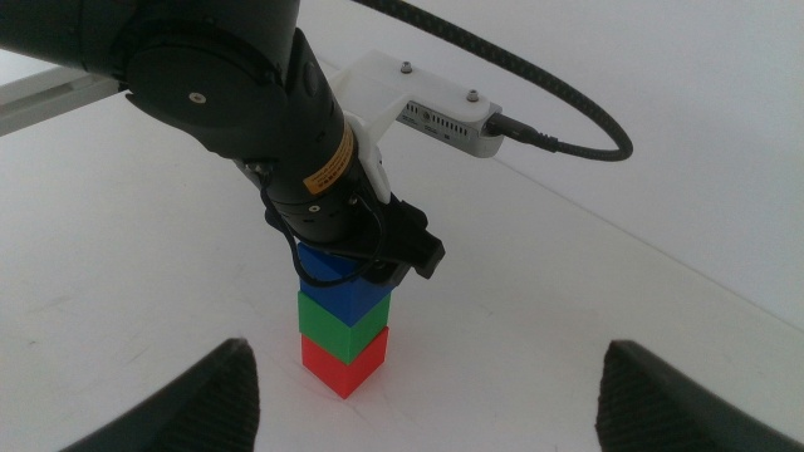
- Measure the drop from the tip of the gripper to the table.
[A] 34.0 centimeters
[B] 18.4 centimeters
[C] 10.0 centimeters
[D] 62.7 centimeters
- A
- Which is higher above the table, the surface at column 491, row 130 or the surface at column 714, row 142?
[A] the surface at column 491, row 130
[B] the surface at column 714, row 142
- A
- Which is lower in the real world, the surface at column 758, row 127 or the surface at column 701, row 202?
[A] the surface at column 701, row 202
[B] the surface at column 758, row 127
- A
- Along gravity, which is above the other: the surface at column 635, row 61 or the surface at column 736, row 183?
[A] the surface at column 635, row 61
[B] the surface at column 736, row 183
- A
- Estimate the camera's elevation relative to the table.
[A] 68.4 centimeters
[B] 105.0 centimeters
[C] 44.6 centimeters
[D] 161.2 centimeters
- C
